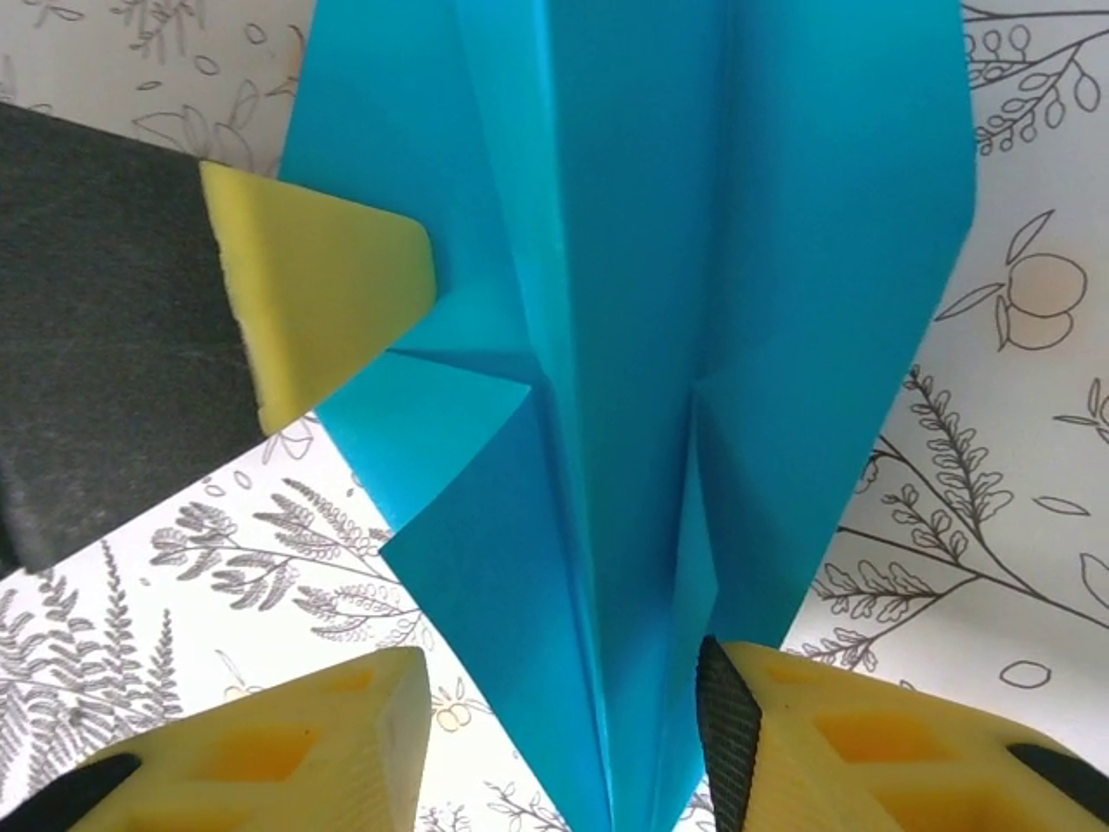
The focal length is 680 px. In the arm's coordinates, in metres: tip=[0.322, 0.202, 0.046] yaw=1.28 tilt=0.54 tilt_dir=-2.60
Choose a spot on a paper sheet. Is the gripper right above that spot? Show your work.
Paper sheet: at (960, 590)
Going straight down, the gripper lands at: (581, 658)
Error right in the image ≈ 0.051 m
Error up in the image ≈ 0.007 m
Image right, in the arm's axes = (cos(yaw), sin(yaw)) = (cos(1.28), sin(1.28)) = (0.287, 0.958)
Image up, in the arm's axes = (-sin(yaw), cos(yaw)) = (-0.958, 0.287)
Move = error right · image right + error up · image up = 0.051 · (0.287, 0.958) + 0.007 · (-0.958, 0.287) = (0.008, 0.051) m
Target = tip + move = (0.322, 0.202) + (0.008, 0.051) = (0.330, 0.253) m
Length of the move = √(0.008² + 0.051²) = 0.052 m
Lined up (within 0.02 m)? 0.052 ≥ 0.02, so no
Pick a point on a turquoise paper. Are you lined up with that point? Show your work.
Turquoise paper: at (695, 208)
Going straight down, the gripper lands at: (581, 658)
Error right in the image ≈ 0.017 m
Error up in the image ≈ 0.061 m
Image right, in the arm's axes = (cos(yaw), sin(yaw)) = (cos(1.28), sin(1.28)) = (0.287, 0.958)
Image up, in the arm's axes = (-sin(yaw), cos(yaw)) = (-0.958, 0.287)
Move = error right · image right + error up · image up = 0.017 · (0.287, 0.958) + 0.061 · (-0.958, 0.287) = (-0.054, 0.034) m
Target = tip + move = (0.322, 0.202) + (-0.054, 0.034) = (0.268, 0.236) m
Length of the move = √((-0.054)² + 0.034²) = 0.064 m
Lined up (within 0.02 m)? 0.064 ≥ 0.02, so no
